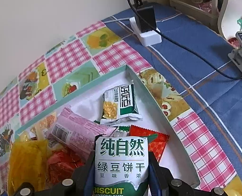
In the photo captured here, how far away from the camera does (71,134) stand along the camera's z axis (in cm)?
18.4

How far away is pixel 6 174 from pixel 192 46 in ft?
1.826

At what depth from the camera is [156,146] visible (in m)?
0.193

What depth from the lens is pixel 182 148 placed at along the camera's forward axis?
0.170 meters

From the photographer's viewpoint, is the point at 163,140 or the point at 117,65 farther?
the point at 117,65

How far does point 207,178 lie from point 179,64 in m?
0.216

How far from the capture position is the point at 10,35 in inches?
13.18

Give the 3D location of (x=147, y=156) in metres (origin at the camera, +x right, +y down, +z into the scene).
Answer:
(0.020, 0.042, 0.099)

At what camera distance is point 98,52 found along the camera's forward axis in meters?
0.362

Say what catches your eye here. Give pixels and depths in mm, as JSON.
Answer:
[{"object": "green-white packet", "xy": [119, 103], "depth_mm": 226}, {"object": "red packet", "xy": [156, 144], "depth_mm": 195}, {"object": "pink packet", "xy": [80, 130], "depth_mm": 185}, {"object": "power strip", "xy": [151, 39], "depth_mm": 315}, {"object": "green-and-white biscuit packet", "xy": [121, 169], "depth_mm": 93}]

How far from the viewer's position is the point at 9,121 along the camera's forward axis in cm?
33.5

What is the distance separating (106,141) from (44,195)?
60 millimetres

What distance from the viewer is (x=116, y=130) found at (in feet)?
0.644

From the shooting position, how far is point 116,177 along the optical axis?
0.295 feet

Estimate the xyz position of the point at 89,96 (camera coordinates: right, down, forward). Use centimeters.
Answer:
(-6.3, -0.3, 28.4)

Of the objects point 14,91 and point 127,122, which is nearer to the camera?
point 127,122

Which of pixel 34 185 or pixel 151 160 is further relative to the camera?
pixel 34 185

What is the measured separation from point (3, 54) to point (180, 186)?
560 millimetres
